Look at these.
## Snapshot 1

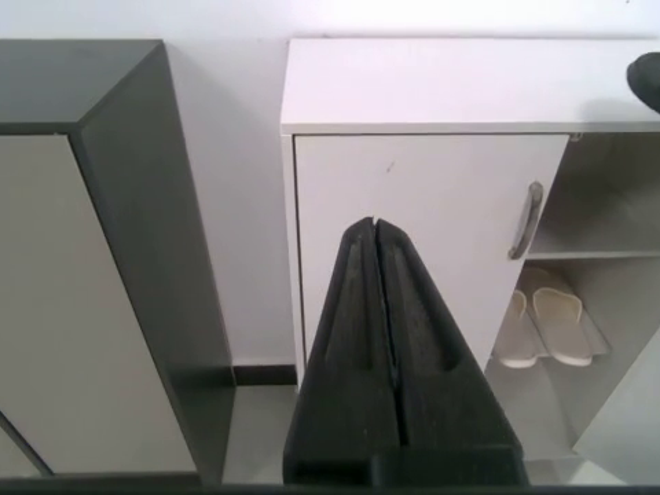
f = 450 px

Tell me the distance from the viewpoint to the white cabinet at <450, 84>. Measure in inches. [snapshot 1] 15.6 inches
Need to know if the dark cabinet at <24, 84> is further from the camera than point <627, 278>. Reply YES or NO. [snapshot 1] NO
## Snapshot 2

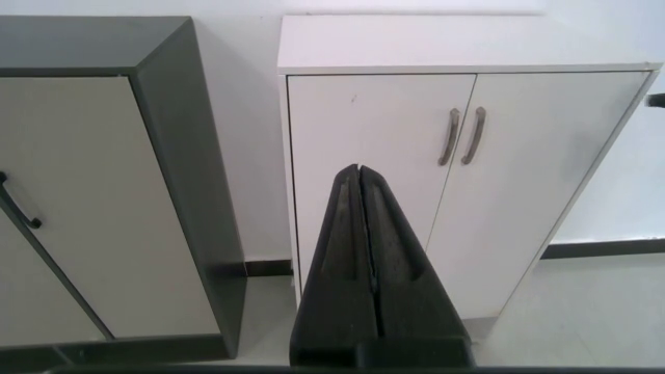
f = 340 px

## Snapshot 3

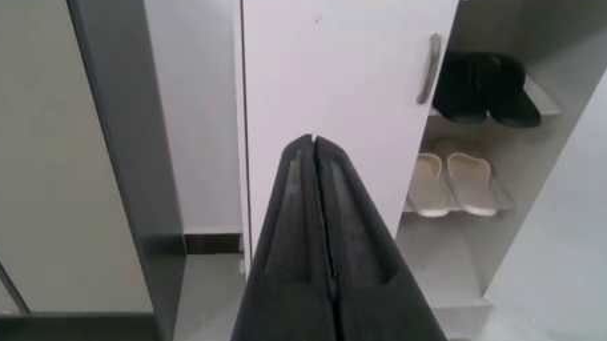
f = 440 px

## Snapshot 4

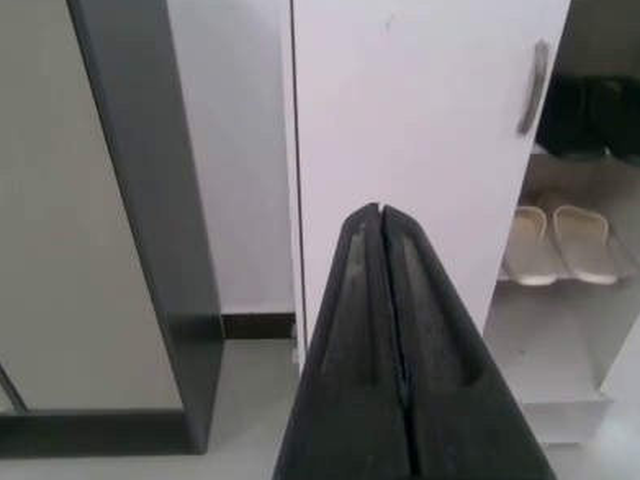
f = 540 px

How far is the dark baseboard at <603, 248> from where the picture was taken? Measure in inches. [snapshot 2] 37.5 inches
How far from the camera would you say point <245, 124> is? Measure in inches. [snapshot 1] 22.6 inches
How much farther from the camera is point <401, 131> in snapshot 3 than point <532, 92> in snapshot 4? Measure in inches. 3.1 inches
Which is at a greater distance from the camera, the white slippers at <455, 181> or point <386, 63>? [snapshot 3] the white slippers at <455, 181>
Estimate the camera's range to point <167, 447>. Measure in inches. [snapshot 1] 24.1 inches
